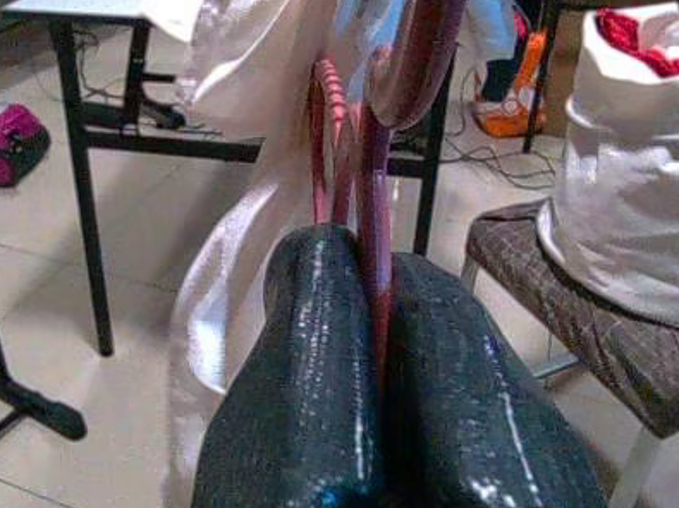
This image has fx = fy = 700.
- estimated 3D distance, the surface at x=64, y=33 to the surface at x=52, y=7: 0.06 m
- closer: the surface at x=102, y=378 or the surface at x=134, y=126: the surface at x=134, y=126
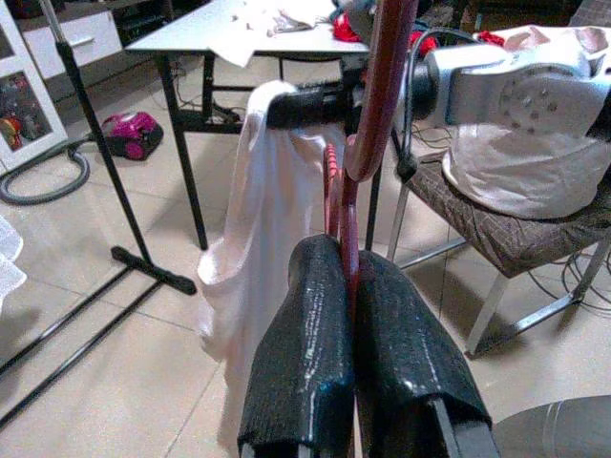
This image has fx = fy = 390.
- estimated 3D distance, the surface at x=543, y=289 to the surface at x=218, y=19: 1.32 m
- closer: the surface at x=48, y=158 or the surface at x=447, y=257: the surface at x=447, y=257
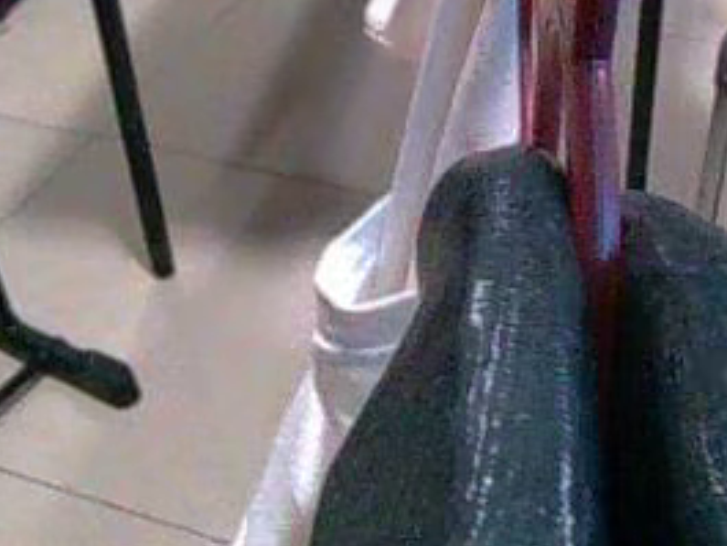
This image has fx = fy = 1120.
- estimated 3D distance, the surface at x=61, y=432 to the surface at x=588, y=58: 1.22 m
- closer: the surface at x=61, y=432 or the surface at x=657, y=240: the surface at x=657, y=240
